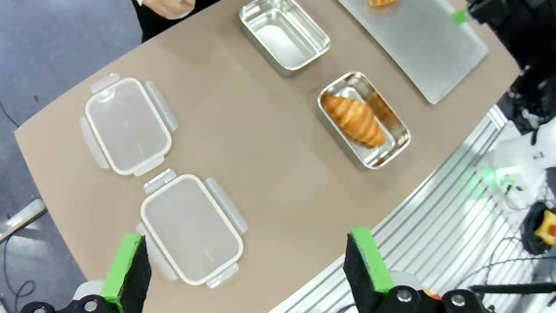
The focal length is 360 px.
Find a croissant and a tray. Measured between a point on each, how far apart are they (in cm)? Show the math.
Croissant: pixel (353, 115), depth ≈ 67.5 cm
Tray: pixel (351, 86), depth ≈ 72.3 cm
Difference in the image plane ≈ 6.7 cm
Depth difference = 72.3 - 67.5 = 4.8 cm
Distance = √(difference in the image plane² + depth difference²) = √(6.7² + 4.8²) = 8.2 cm
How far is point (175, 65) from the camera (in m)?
0.731
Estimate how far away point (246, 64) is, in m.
0.743
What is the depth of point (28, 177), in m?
1.479
